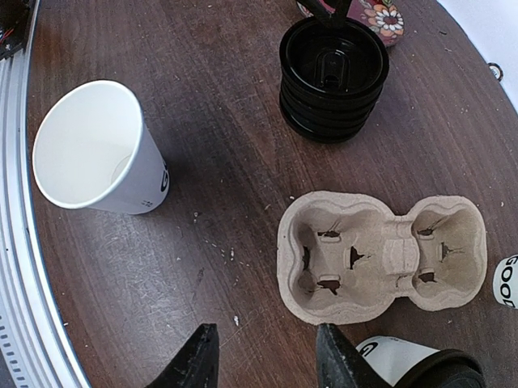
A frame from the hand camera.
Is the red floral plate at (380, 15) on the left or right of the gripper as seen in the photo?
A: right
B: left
A
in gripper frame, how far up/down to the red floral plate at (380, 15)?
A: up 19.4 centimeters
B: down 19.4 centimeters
A
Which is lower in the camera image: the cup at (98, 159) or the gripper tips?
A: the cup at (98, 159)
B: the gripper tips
B
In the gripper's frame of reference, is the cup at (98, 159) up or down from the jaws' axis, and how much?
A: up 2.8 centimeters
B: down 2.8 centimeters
A
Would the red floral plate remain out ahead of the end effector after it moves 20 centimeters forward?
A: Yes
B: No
A
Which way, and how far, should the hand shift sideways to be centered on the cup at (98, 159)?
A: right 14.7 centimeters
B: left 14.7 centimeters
B
